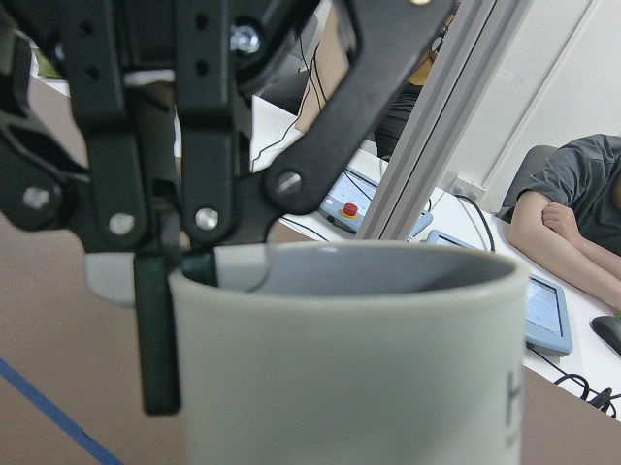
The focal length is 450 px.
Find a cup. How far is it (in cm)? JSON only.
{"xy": [374, 353], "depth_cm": 9.4}
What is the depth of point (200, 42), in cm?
10.0
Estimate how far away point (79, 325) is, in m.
0.44
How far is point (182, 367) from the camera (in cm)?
11.4
